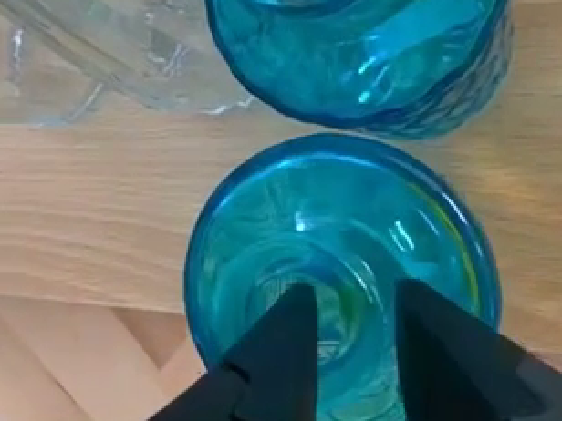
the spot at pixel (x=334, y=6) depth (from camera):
10 centimeters.
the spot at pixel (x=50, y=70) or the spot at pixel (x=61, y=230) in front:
The spot at pixel (x=50, y=70).
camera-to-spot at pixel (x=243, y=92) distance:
21 centimeters.
